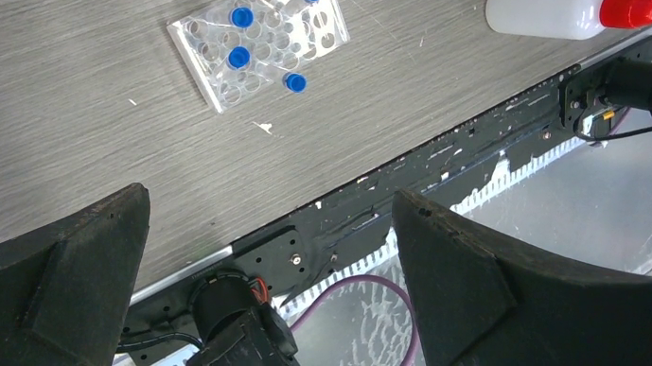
Question: quick check: the lid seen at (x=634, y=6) to the left of gripper? Return a boolean.
Answer: False

Question: Camera stays still; the white squeeze bottle moves. Right or left to be horizontally centred?
Answer: Left

Question: Does forward motion of 4.1 in put the gripper's fingertips on the near side of the point level with the lid? Return a boolean.
Answer: True

